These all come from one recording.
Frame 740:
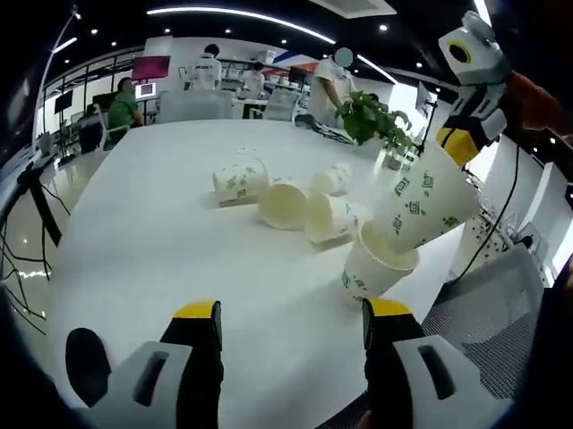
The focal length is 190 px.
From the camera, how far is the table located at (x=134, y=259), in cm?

18.3 centimeters

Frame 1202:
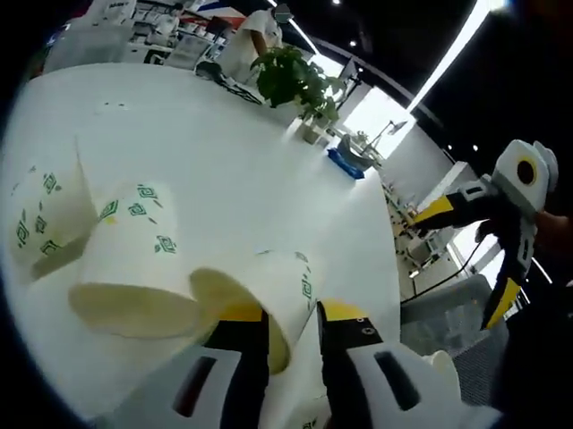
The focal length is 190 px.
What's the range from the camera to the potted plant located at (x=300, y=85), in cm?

53.5 centimeters

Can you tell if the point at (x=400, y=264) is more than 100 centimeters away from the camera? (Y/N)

Y

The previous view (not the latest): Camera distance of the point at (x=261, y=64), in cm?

305.6 centimeters

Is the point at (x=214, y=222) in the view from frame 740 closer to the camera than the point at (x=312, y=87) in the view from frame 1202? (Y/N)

Y

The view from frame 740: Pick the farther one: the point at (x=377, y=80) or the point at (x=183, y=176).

the point at (x=377, y=80)

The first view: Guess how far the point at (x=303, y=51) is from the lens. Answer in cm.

394.4 centimeters

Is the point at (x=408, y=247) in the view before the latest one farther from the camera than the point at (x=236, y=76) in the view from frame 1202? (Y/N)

N

